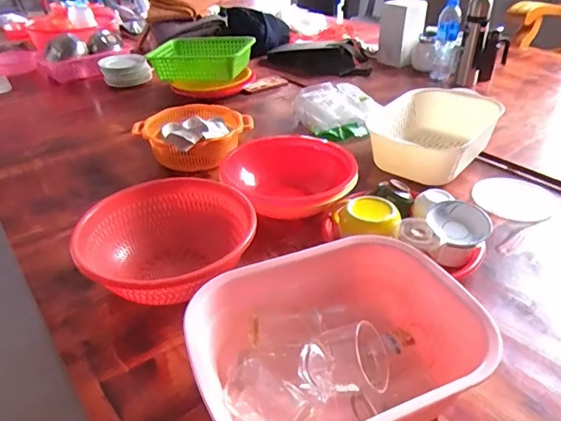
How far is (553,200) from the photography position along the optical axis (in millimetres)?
869

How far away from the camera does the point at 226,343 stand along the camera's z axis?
20.94 inches

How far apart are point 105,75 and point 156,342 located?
3.935 ft

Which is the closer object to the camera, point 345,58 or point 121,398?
point 121,398

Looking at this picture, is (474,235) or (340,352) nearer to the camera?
(340,352)

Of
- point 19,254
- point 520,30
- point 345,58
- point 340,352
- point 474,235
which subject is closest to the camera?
point 340,352

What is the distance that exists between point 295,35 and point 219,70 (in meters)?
0.690

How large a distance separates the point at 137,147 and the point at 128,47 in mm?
717

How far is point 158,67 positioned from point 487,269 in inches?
43.07

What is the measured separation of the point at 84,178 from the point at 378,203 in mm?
615

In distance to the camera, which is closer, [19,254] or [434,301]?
[434,301]

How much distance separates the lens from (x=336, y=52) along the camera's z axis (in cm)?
152.6

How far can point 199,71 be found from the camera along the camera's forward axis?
134.1 centimetres

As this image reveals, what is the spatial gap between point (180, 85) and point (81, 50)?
47.3cm

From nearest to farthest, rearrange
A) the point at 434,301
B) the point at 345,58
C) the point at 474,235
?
the point at 434,301
the point at 474,235
the point at 345,58

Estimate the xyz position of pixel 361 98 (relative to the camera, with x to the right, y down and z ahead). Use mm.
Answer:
(210, -291, 1159)

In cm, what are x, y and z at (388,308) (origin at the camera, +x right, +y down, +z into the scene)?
(13.9, 12.6, 57.0)

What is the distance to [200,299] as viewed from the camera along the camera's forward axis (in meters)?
0.513

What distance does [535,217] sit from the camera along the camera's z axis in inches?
32.46

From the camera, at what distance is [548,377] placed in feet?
1.752

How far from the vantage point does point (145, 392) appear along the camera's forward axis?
1.783 ft

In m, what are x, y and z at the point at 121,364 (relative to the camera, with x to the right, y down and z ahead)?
(-0.203, 0.197, 0.570)

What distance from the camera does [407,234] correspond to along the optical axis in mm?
678
